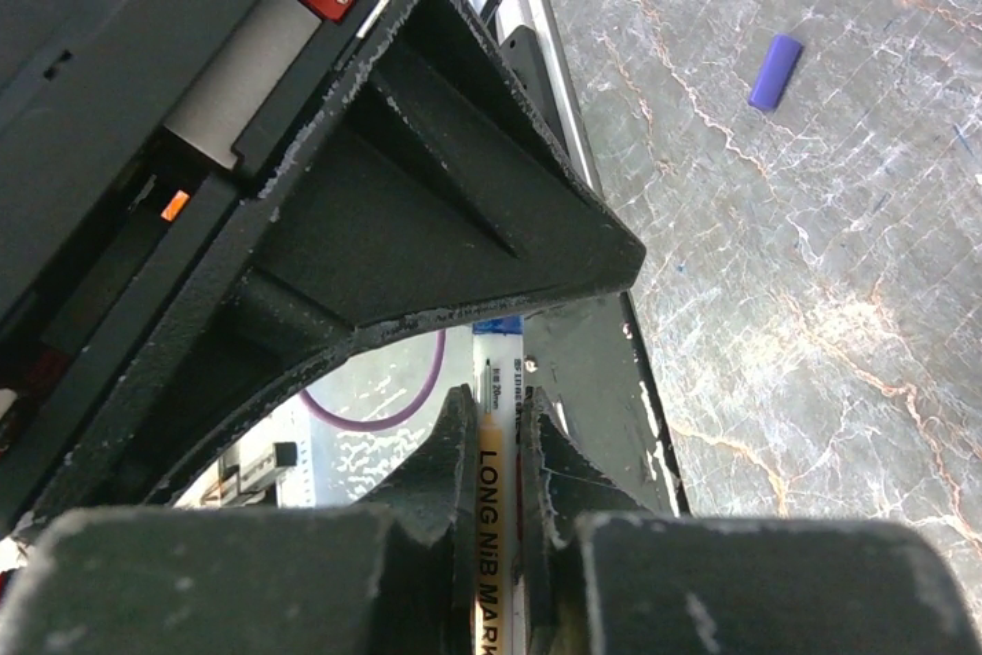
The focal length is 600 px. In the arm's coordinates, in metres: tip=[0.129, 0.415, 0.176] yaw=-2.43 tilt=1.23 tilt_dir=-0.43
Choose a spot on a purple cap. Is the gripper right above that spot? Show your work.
Purple cap: at (786, 48)
Spot straight below the gripper: (796, 405)
Gap right in the image: about 0.010 m
Gap up in the image: about 0.157 m
Image right, in the arm's axes = (cos(yaw), sin(yaw)) = (cos(-2.43), sin(-2.43)) = (-0.757, -0.653)
Image up, in the arm's axes = (-sin(yaw), cos(yaw)) = (0.653, -0.757)
Move = gap right * image right + gap up * image up = 0.010 * (-0.757, -0.653) + 0.157 * (0.653, -0.757) = (0.095, -0.125) m
Target = tip + move = (0.129, 0.415) + (0.095, -0.125) = (0.224, 0.290) m
Length of the move = sqrt(0.095^2 + (-0.125)^2) = 0.157 m
Lined up (within 0.02 m)? 0.157 >= 0.02, so no
